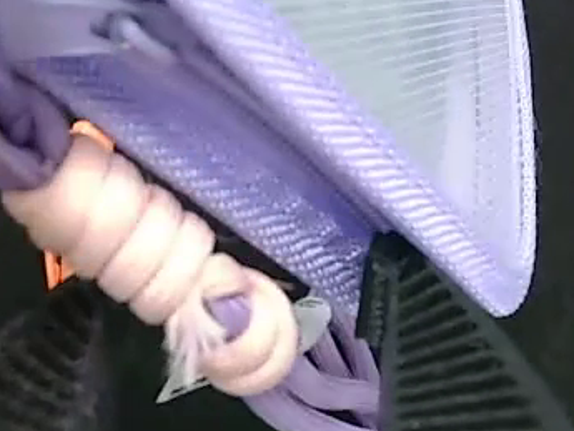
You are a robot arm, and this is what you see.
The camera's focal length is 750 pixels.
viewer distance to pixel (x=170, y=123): 103mm
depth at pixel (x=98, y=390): 100mm
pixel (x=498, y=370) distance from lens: 97mm
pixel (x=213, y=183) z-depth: 109mm
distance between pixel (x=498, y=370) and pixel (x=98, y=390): 51mm
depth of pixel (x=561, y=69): 228mm
